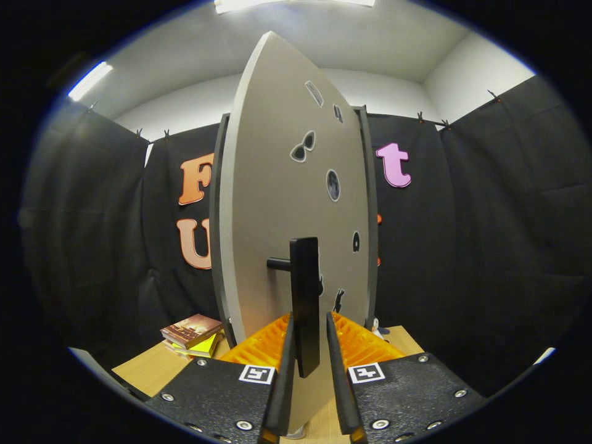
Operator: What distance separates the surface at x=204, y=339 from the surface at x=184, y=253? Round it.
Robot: Roughly 0.55 m.
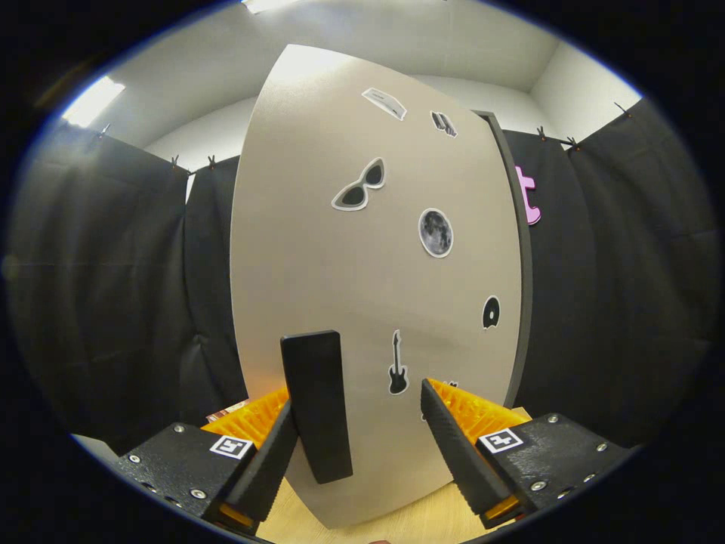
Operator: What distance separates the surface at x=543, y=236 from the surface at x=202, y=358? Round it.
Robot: Roughly 1.54 m.
